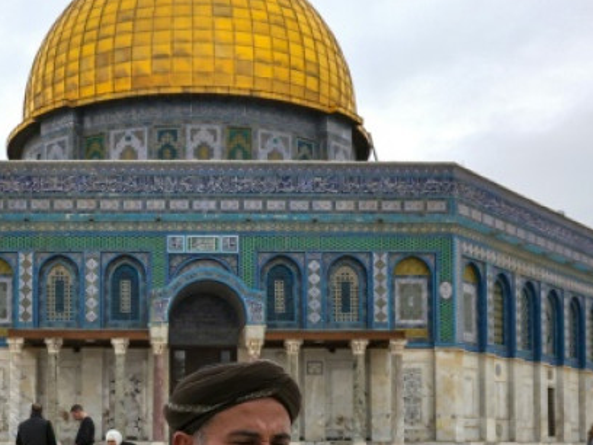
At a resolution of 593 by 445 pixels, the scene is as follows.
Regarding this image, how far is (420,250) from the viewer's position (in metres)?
33.7

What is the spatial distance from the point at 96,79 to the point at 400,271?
452 inches

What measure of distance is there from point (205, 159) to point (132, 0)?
6.23 meters

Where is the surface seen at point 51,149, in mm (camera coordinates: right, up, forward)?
(-7793, 2358, 38486)

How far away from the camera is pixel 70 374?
107 ft

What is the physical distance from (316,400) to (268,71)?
10.8 m

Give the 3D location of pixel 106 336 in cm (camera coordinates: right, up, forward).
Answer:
(-485, -292, 3097)

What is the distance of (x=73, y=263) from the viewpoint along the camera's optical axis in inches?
1283

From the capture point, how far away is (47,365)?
32371 millimetres

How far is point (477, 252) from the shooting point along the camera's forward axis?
1381 inches

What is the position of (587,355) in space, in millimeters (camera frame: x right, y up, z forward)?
(9650, -4450, 41874)

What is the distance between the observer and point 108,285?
32.6m

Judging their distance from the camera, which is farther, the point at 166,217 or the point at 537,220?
the point at 537,220

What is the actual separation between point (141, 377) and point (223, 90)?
31.3 feet

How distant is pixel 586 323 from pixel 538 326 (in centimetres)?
420

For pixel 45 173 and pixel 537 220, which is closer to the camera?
pixel 45 173

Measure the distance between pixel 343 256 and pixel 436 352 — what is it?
3566 mm

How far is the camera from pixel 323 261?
109ft

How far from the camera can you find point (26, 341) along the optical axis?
31.3m

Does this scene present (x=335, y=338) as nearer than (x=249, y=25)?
Yes

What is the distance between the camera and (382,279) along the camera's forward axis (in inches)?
1313
